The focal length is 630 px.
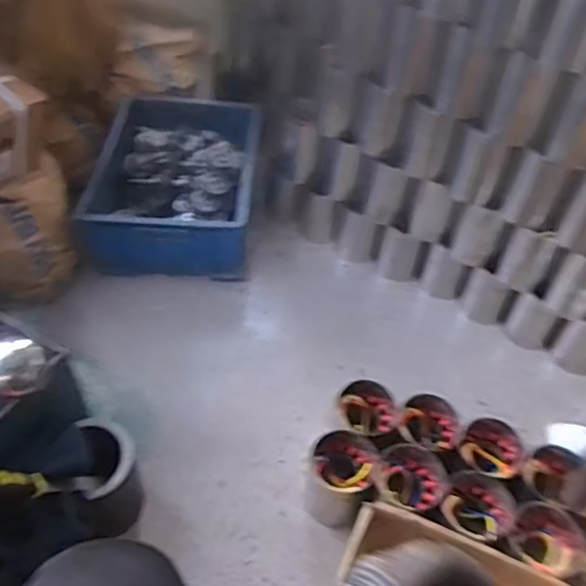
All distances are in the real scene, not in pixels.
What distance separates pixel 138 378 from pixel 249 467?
0.259m

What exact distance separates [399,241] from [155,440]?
563mm

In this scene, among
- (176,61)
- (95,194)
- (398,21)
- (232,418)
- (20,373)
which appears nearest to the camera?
(20,373)

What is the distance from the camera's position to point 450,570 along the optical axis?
1.415 ft

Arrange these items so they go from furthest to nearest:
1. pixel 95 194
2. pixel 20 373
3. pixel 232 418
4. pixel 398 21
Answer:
pixel 95 194 → pixel 232 418 → pixel 398 21 → pixel 20 373

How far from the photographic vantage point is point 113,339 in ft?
3.665

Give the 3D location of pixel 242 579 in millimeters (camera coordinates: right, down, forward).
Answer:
(-69, 392, 861)

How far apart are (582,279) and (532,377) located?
22.1 cm

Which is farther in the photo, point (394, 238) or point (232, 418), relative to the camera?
point (394, 238)

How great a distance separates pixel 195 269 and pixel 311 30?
520 mm

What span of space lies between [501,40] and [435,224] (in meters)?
0.368

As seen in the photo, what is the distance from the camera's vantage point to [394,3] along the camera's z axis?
2.953 ft

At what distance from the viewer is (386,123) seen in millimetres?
1015

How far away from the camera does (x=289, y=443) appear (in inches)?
39.74

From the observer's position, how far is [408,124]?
0.999m

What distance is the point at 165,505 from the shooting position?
2.997 feet

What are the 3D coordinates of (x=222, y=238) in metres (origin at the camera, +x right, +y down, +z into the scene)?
(-0.133, -0.101, 1.178)

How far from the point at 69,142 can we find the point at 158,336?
17.21 inches

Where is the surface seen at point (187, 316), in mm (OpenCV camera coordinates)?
(-196, 44, 1174)

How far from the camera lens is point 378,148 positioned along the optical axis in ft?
3.472

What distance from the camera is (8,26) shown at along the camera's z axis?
40.94 inches

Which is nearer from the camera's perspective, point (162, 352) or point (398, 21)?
point (398, 21)
